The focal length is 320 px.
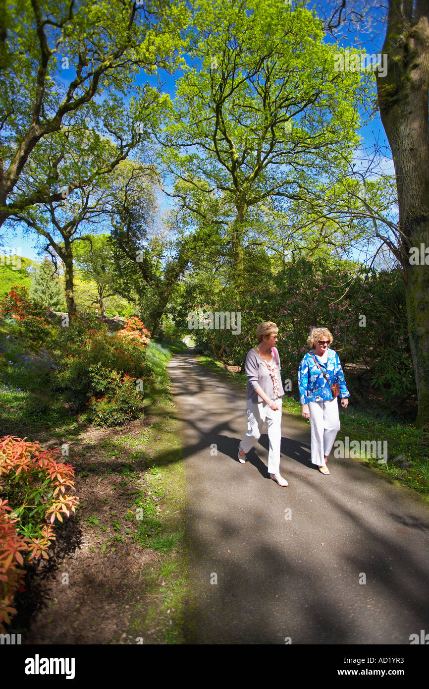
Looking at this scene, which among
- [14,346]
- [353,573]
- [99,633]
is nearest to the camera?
[99,633]

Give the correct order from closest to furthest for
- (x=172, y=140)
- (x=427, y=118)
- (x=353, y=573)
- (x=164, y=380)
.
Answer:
(x=353, y=573) → (x=427, y=118) → (x=164, y=380) → (x=172, y=140)

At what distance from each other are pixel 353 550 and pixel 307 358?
7.39ft

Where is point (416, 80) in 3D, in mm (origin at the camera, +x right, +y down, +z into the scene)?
(3666, -4791, 5812)

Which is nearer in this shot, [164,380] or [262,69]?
[164,380]

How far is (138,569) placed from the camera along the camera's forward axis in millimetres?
2807

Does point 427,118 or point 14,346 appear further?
point 14,346

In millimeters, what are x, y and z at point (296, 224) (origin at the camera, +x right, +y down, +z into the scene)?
(1594, -2326, 6223)

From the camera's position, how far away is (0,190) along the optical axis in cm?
909

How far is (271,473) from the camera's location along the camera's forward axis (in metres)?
4.20

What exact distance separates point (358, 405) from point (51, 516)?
7.67 metres

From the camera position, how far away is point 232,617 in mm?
2367

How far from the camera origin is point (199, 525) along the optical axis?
3.41m

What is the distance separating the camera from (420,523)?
3.35 m

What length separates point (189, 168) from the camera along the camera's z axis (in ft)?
62.2

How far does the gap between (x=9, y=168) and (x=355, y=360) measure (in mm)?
10923

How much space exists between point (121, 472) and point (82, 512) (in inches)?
40.6

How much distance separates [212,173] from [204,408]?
15.8 metres

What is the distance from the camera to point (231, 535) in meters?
3.25

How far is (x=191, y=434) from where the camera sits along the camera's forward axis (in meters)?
6.21

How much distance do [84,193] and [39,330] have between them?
10.5m

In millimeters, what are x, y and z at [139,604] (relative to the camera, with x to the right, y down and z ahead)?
(-576, 2009, 2475)

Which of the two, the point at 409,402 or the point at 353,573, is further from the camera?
the point at 409,402
